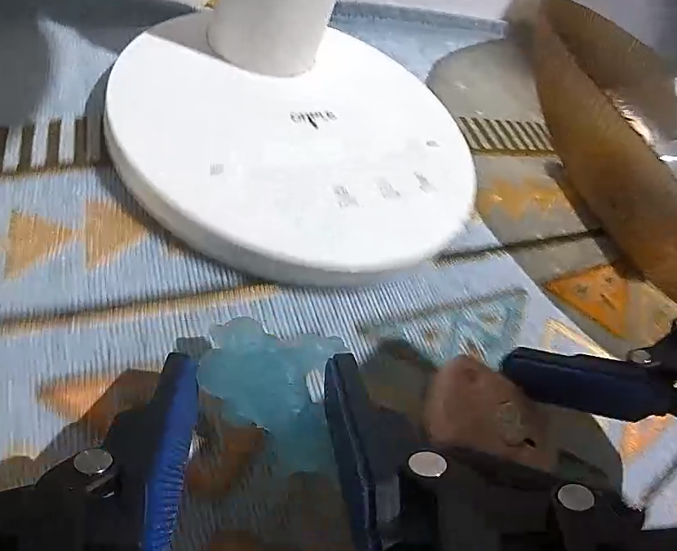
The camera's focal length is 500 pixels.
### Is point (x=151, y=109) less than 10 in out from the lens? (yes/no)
yes

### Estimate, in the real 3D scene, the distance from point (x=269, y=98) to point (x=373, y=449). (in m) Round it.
The distance is about 0.15 m.

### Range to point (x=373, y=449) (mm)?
It's 87 mm away.

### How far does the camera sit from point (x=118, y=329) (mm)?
Around 133 mm.

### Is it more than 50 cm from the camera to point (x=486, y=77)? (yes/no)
no

